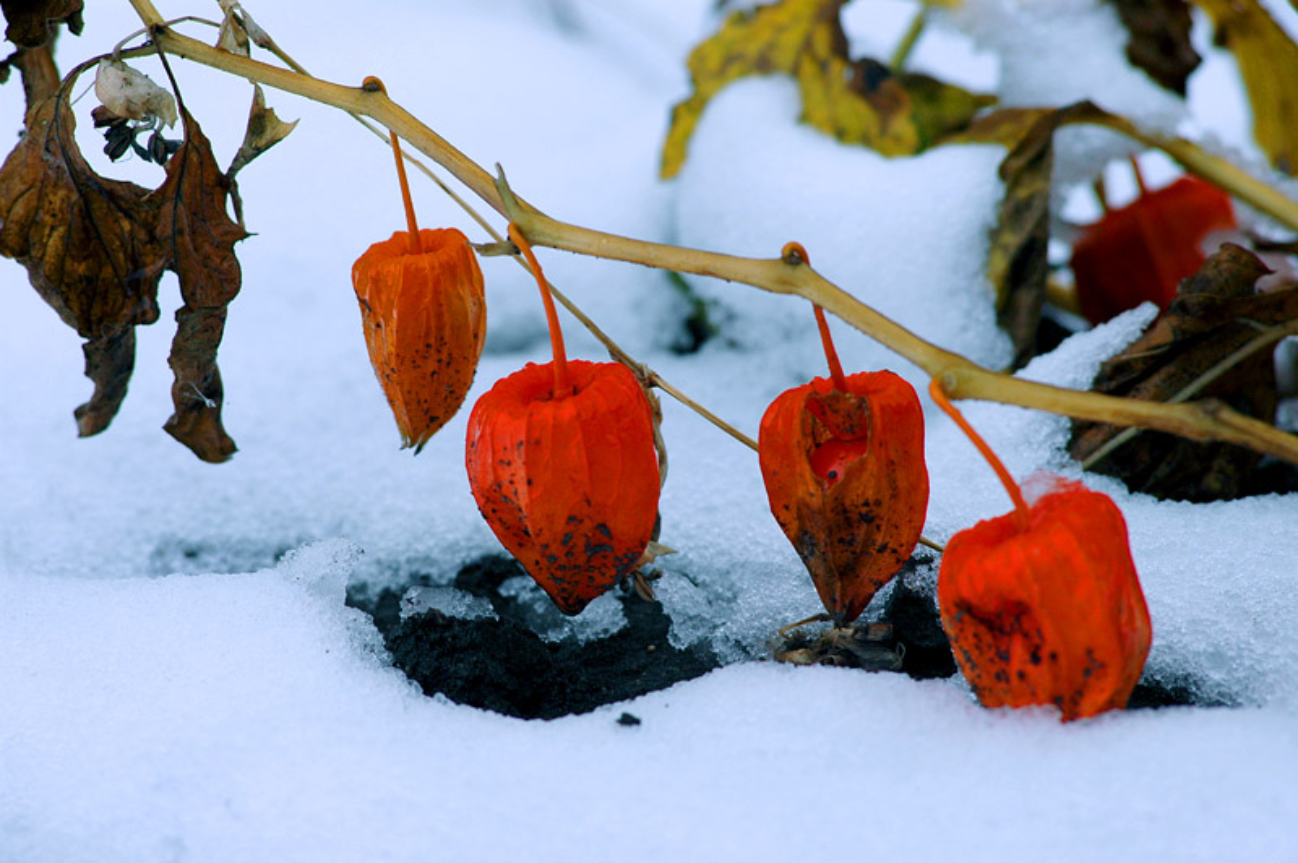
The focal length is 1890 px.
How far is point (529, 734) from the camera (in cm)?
36.5
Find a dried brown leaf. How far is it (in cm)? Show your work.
Position in the image: (200, 287)
Endpoints: (187, 112), (203, 459)
Size in the image = √((203 - 187)² + (459 - 112)²) = 347 px
True size ≈ 7.4 cm
Depth = focal length × true size / size in the image = 1890 × 7.4 / 347 = 40.3 cm
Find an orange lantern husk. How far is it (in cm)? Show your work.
Position in the image: (565, 466)
Endpoints: (513, 226), (588, 602)
Size in the image = √((588 - 513)² + (602 - 226)²) = 383 px
True size ≈ 7.3 cm
Depth = focal length × true size / size in the image = 1890 × 7.3 / 383 = 36.0 cm
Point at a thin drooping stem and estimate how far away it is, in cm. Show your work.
Position in the image: (555, 292)
Endpoints: (273, 44), (755, 448)
Size in the image = √((755 - 273)² + (448 - 44)²) = 629 px
True size ≈ 12.7 cm
Depth = focal length × true size / size in the image = 1890 × 12.7 / 629 = 38.2 cm
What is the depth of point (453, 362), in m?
0.39
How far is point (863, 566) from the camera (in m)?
0.37
